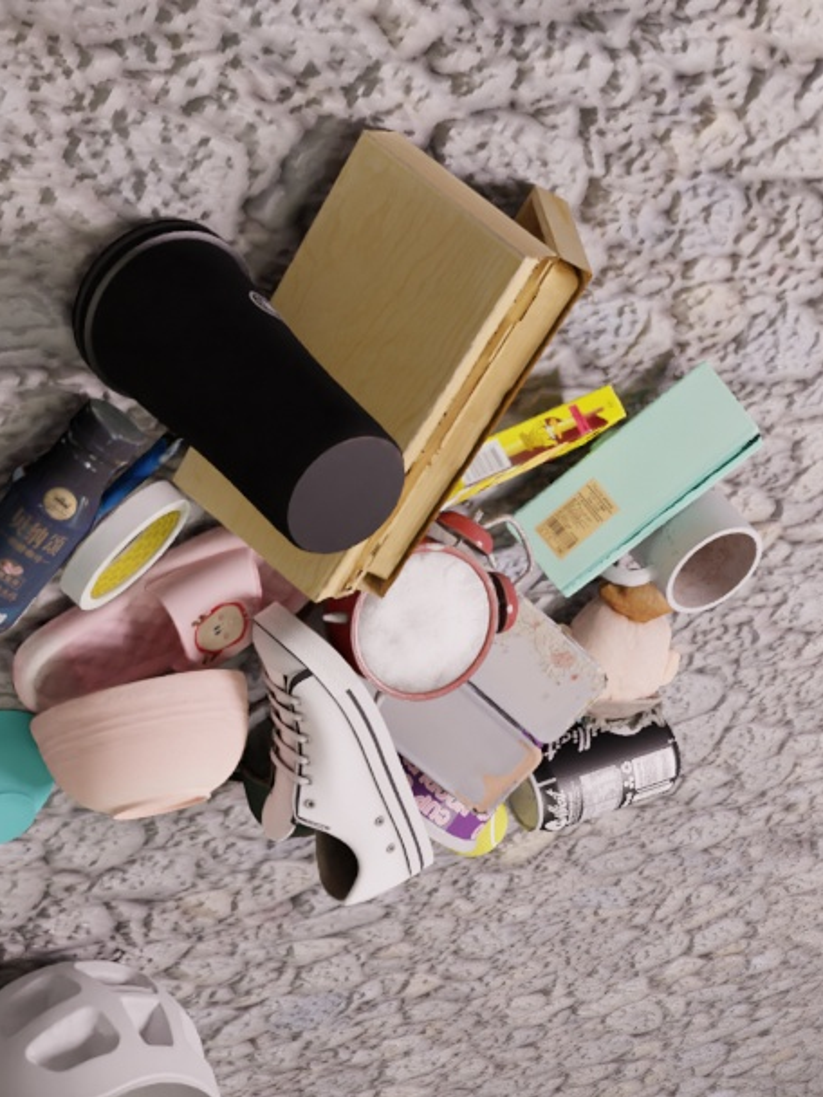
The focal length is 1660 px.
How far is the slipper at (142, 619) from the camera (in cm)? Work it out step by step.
Edges: (25, 707), (268, 564)
Real size across the view ≈ 18.8 cm
Size in pixels = √((268 − 25)² + (707 − 564)²) = 282 px
Depth = focal length × real size ÷ size in pixels = 1660 × 18.8 ÷ 282 = 110.7 cm
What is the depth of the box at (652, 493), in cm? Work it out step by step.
Edges: (534, 561), (738, 401)
Real size across the view ≈ 18.8 cm
Size in pixels = √((738 − 534)² + (561 − 401)²) = 259 px
Depth = focal length × real size ÷ size in pixels = 1660 × 18.8 ÷ 259 = 120.5 cm
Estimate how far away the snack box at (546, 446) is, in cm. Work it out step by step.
Edges: (447, 501), (626, 415)
Real size across the view ≈ 13.4 cm
Size in pixels = √((626 − 447)² + (501 − 415)²) = 199 px
Depth = focal length × real size ÷ size in pixels = 1660 × 13.4 ÷ 199 = 111.8 cm
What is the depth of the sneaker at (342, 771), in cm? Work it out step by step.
Edges: (262, 610), (375, 897)
Real size across the view ≈ 21.2 cm
Size in pixels = √((375 − 262)² + (897 − 610)²) = 308 px
Depth = focal length × real size ÷ size in pixels = 1660 × 21.2 ÷ 308 = 114.3 cm
